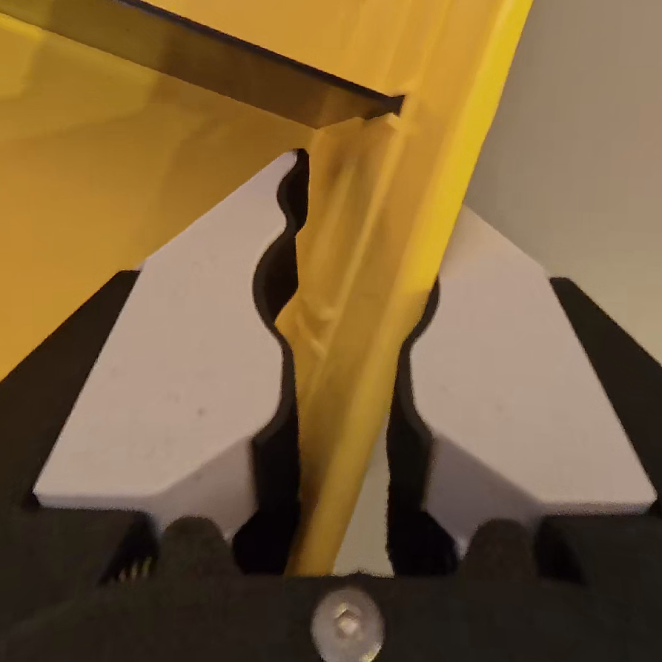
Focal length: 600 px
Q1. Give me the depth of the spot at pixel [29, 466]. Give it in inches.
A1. roughly 2.8 inches

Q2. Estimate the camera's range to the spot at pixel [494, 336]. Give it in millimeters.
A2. roughly 84 millimeters

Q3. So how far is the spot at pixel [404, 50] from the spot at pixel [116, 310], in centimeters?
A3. roughly 8.1 centimeters

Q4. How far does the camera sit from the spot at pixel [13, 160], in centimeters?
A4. roughly 17.0 centimeters

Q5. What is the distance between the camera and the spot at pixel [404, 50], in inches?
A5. roughly 4.8 inches

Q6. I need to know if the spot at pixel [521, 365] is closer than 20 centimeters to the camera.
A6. yes

